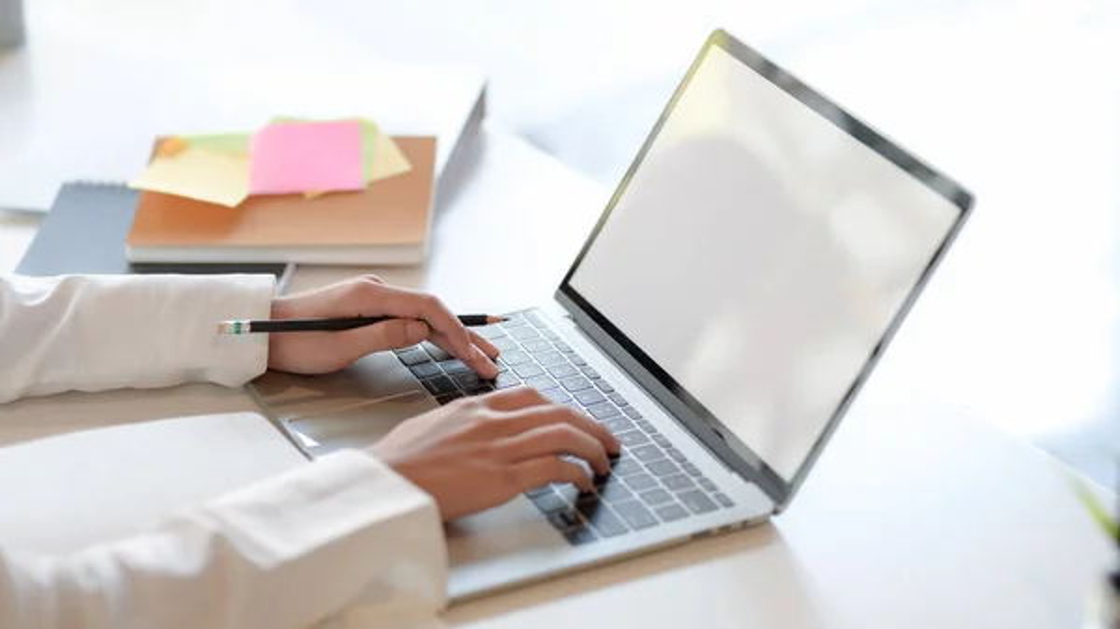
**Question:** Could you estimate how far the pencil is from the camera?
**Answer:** 1.41 metres.

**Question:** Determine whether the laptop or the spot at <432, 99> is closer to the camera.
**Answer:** The laptop.

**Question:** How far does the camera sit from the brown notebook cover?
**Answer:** 1.57 metres.

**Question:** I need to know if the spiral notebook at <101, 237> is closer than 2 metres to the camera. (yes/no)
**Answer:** Yes.

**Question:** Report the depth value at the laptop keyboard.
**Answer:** 1.41 metres.

